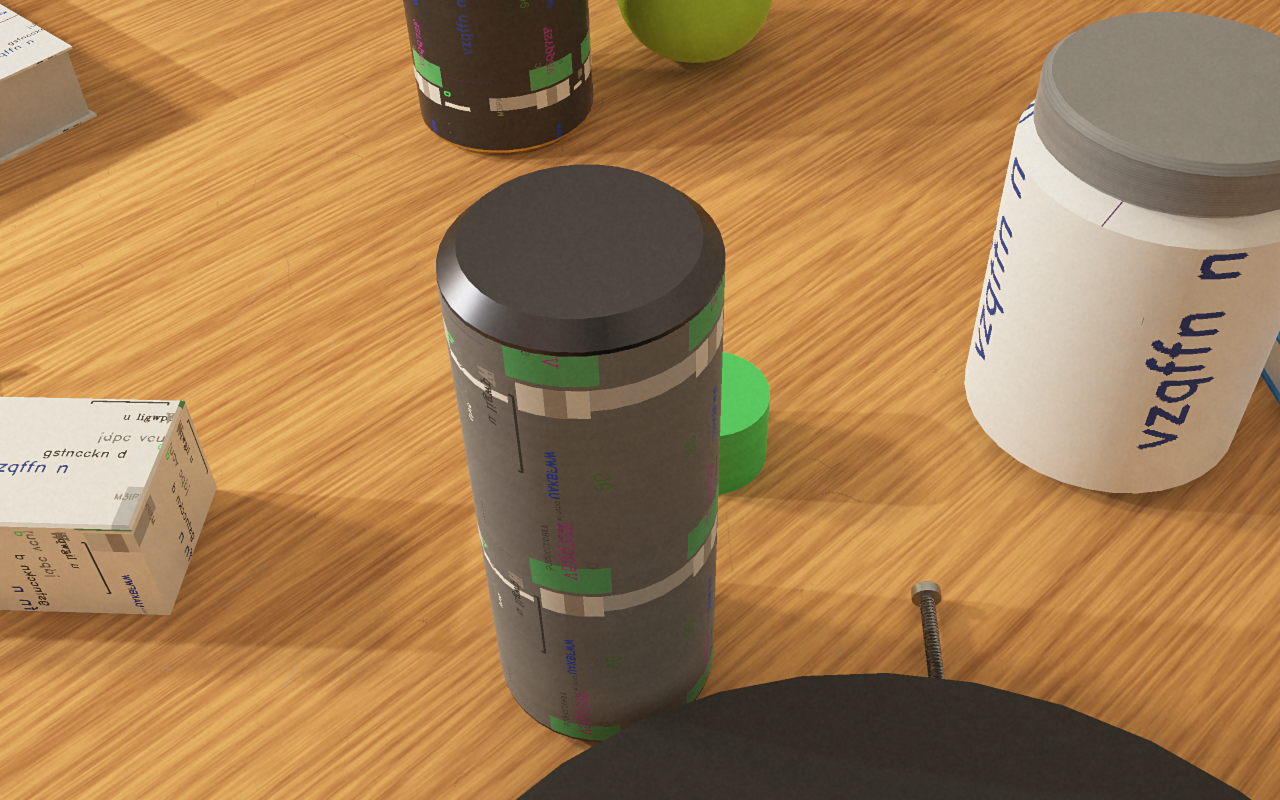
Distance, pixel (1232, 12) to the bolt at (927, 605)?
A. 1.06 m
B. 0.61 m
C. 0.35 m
C
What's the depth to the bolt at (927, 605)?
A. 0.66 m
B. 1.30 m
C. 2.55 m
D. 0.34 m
D
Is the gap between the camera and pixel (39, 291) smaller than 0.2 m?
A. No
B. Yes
A
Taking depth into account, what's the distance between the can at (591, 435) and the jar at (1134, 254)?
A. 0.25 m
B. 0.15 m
B
